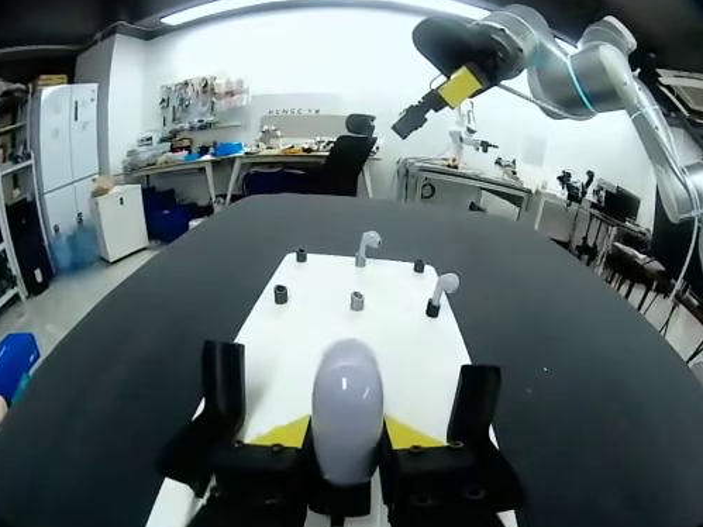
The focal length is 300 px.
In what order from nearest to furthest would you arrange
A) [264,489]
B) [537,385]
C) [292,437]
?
1. [264,489]
2. [292,437]
3. [537,385]

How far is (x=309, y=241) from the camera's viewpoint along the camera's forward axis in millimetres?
382

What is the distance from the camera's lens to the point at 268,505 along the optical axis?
0.053m

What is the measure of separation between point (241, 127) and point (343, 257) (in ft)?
10.287

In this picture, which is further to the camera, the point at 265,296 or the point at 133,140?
the point at 133,140

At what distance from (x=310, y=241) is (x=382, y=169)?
274.9 centimetres

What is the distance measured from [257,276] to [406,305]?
14.8 cm

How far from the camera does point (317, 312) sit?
22.4cm

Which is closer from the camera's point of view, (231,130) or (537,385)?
(537,385)

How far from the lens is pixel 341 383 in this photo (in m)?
0.084

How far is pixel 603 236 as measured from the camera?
214.3cm

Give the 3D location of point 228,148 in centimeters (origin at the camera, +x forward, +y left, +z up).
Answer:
(249.0, 113.2, 111.2)

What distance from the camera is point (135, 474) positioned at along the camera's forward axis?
9.0 cm

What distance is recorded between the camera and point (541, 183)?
2.579 m

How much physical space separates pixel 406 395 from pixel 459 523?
111 mm

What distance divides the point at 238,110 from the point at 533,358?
3383 millimetres

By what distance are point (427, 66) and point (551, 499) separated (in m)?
3.316

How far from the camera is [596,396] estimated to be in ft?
0.505

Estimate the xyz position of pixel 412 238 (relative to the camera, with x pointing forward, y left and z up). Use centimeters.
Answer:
(42.6, -8.7, 3.7)

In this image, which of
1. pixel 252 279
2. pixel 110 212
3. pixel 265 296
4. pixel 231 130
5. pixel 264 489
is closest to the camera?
pixel 264 489

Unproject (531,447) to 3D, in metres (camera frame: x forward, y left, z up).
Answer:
(0.123, -0.105, -0.101)

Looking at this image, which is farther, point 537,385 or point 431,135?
point 431,135

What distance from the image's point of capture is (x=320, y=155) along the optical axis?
2340 millimetres
